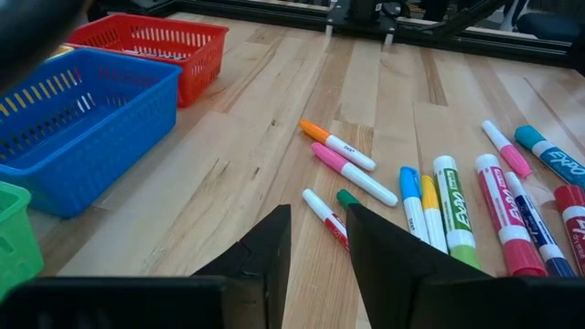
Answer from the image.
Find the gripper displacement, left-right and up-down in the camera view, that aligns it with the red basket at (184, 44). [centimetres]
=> 15.1 cm left and 7.5 cm up
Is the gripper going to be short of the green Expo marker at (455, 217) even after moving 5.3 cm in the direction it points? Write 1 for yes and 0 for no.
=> 1
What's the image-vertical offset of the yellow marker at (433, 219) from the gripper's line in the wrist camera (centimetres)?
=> 5.1 cm down
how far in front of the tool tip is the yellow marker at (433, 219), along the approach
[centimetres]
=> Approx. 8.7 cm
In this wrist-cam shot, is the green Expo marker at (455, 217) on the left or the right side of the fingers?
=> Right
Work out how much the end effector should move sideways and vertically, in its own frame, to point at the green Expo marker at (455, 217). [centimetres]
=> 10.1 cm right and 4.7 cm down
